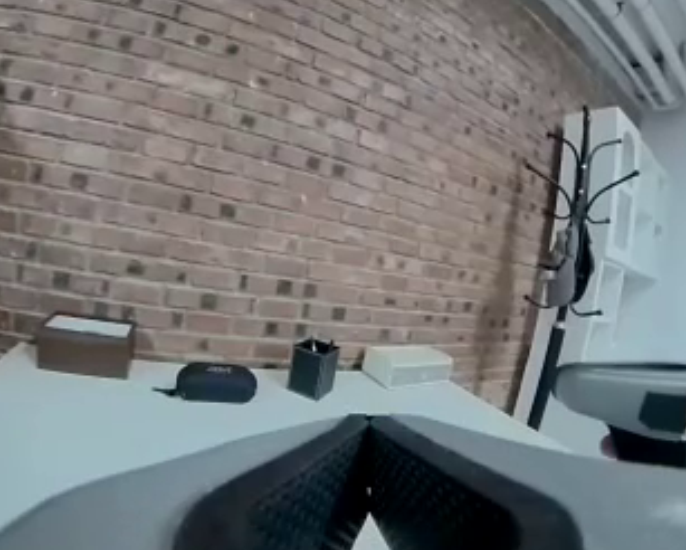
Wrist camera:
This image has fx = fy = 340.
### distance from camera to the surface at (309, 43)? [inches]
32.7 inches

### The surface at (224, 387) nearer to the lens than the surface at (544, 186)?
yes

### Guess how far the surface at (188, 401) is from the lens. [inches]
25.7 inches

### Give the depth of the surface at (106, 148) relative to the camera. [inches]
26.6 inches

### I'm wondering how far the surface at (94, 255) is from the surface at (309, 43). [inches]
31.1 inches

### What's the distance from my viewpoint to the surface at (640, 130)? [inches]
73.6 inches

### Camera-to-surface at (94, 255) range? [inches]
27.7 inches

